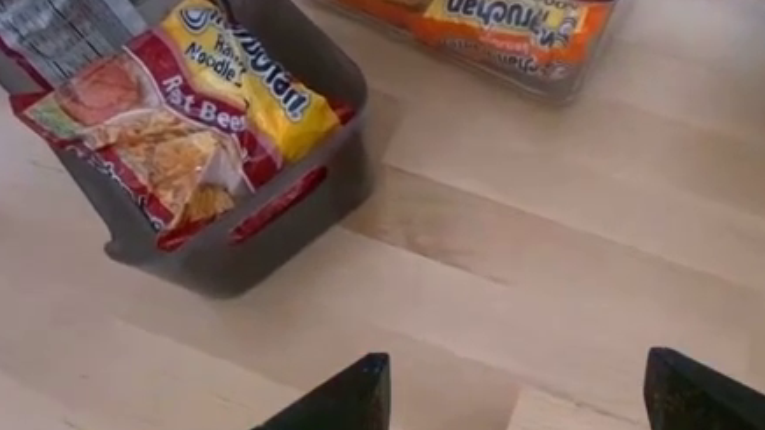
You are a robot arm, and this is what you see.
Swinging the camera to the left, is the red-and-yellow Maruchan noodle packet near (193, 116) lost from view later or earlier than the middle of the current shot?
A: later
B: earlier
A
If the red-and-yellow Maruchan noodle packet near (193, 116) were moved to the opposite side of the gripper, would it then be to the left of the gripper from the camera's view?
A: yes
B: no
B
